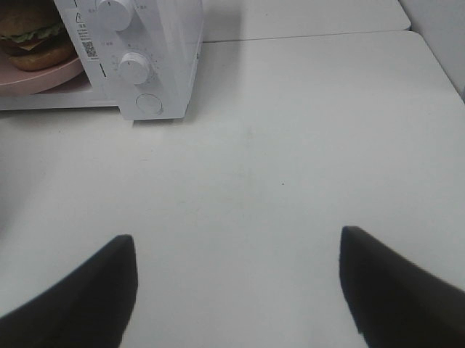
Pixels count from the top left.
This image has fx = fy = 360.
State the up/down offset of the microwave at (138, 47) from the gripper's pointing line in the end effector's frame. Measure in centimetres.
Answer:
Up by 4.9 centimetres.
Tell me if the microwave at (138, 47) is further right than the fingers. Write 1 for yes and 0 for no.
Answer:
0
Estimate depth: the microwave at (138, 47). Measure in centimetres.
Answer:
Approximately 44.2 centimetres.
